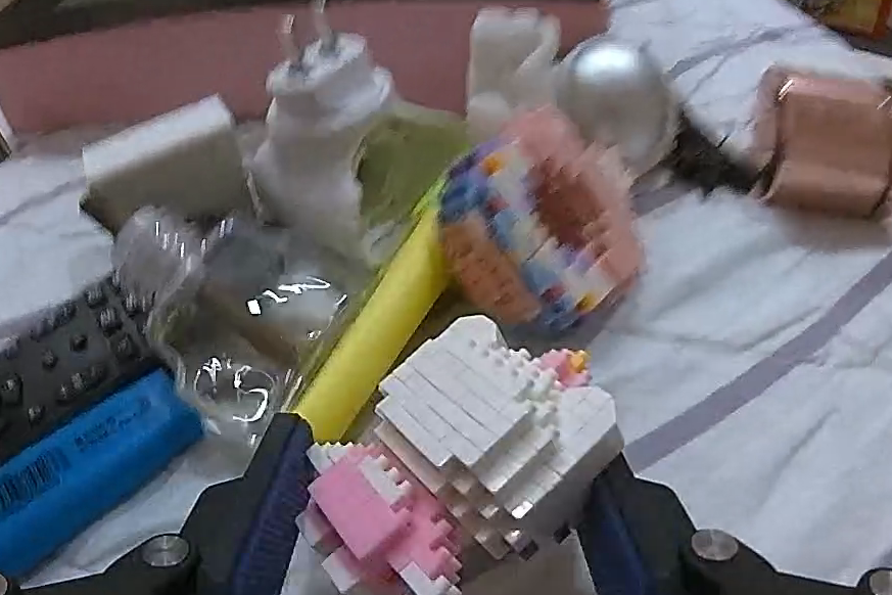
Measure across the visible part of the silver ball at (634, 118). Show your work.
Physical span ≈ 4.3 cm
Opposite edges: (579, 47), (666, 158)
Span in pixels = sqrt((666 - 579)^2 + (158 - 47)^2) = 141 px
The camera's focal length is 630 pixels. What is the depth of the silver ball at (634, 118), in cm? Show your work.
Distance = focal length * physical span / span in pixels = 630 * 4.3 / 141 = 19.2 cm
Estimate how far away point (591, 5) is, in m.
0.192
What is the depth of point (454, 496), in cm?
9.3
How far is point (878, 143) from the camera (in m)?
0.155
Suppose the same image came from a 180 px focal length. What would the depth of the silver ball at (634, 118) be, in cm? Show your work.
Distance = focal length * physical span / span in pixels = 180 * 4.3 / 141 = 5.5 cm
